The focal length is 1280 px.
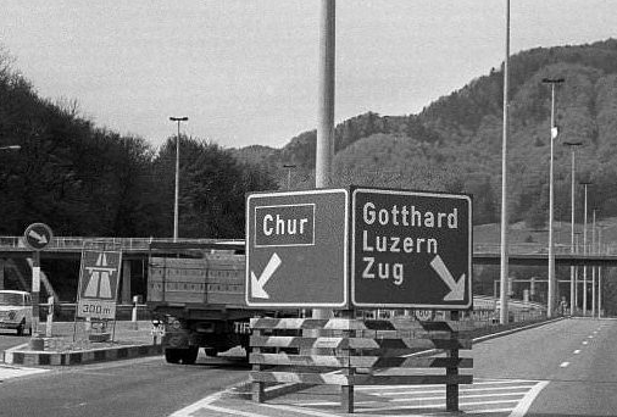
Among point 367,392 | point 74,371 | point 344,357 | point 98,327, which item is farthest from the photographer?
point 98,327

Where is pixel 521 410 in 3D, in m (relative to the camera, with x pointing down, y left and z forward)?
(2.99, -3.15, 18.89)

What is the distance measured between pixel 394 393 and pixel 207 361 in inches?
419

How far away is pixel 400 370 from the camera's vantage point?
28.0 metres

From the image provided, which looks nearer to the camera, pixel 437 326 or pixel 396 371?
pixel 437 326

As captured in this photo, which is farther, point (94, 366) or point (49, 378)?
point (94, 366)

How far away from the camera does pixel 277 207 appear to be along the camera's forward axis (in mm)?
18690

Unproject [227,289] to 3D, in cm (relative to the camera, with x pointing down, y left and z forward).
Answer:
(184, 184, 2910)

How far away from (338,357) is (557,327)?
6389 cm

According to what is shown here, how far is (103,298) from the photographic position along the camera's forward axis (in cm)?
3084

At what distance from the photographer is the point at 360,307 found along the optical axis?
17.9 metres

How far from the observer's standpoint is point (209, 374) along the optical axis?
84.8 feet

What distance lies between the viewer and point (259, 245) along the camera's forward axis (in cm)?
1884

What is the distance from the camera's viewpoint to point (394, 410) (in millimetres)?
18343

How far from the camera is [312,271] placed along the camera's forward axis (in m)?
18.1

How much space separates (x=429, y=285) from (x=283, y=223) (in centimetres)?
229

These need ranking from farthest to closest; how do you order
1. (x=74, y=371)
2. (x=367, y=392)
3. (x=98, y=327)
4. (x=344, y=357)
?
(x=98, y=327) > (x=74, y=371) > (x=367, y=392) > (x=344, y=357)

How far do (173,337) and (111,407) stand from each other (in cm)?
1095

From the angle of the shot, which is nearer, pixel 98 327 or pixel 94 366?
pixel 94 366

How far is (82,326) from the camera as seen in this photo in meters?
51.3

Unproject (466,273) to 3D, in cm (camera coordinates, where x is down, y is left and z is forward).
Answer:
(95, -229, 1849)

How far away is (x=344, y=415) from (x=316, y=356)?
887 millimetres

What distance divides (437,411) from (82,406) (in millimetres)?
5038
